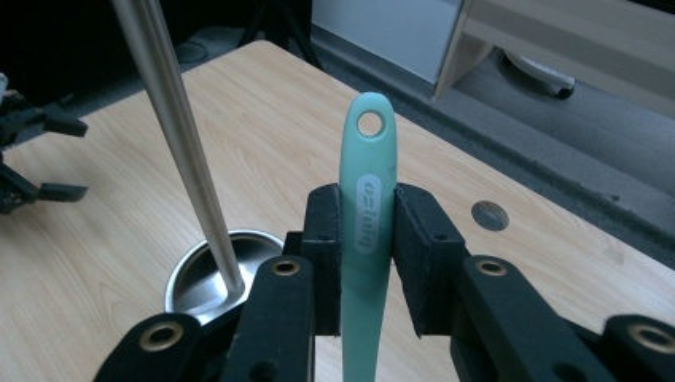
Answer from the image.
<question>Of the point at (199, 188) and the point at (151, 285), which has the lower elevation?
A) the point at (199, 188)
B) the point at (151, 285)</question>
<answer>B) the point at (151, 285)</answer>
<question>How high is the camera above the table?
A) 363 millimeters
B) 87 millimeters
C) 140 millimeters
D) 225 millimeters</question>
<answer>A) 363 millimeters</answer>
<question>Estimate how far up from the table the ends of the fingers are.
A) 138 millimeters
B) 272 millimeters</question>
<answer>B) 272 millimeters</answer>
